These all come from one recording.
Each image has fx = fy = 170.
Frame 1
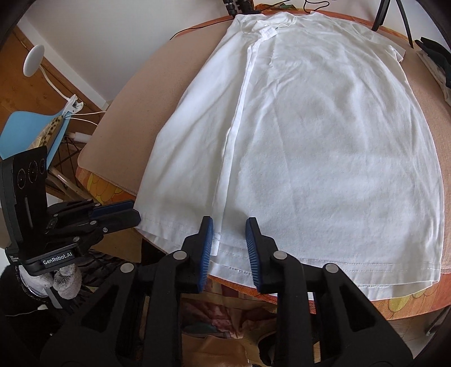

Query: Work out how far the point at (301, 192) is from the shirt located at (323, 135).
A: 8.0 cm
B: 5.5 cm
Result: B
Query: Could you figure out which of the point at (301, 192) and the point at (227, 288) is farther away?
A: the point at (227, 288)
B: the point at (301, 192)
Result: A
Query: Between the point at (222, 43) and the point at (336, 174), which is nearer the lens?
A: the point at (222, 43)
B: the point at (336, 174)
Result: B
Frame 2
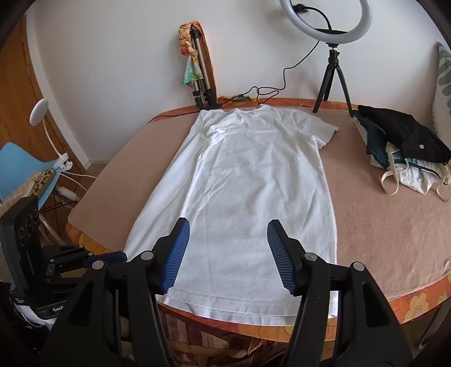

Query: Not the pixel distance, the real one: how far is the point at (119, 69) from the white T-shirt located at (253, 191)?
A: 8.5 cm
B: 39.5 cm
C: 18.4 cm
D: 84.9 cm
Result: D
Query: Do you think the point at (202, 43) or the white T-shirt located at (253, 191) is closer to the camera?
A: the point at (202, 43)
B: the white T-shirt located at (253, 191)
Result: B
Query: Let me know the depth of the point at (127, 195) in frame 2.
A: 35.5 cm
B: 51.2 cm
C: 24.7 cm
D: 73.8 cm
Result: A
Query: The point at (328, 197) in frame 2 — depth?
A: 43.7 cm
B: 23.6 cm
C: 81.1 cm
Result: B
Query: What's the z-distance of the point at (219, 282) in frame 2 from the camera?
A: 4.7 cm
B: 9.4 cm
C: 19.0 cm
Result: C
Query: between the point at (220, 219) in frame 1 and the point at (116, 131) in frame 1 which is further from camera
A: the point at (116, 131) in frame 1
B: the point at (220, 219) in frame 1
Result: A
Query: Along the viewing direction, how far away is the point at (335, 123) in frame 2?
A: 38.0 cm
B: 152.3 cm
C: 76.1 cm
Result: A
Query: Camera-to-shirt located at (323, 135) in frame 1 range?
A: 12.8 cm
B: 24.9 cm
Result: A
